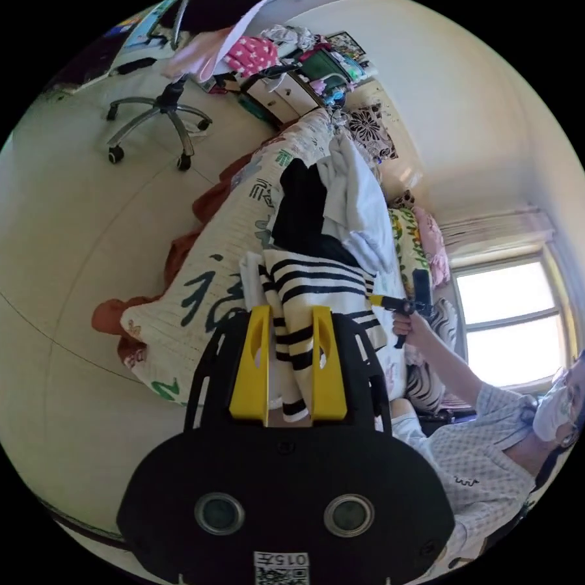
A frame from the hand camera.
The range from the camera to the spot at (410, 390) is 104.2 cm.
Of the spot at (361, 370) and the spot at (390, 192), the more distant from the viewpoint is the spot at (390, 192).
Of the spot at (304, 440) and the spot at (364, 381), the one in front from the camera's view is the spot at (304, 440).
The spot at (245, 390) and the spot at (410, 390) are 146.4 cm apart.
The spot at (245, 390) appears at a camera distance of 6.6 cm.
As far as I can tell, the spot at (342, 404) is 6.1 cm from the camera.
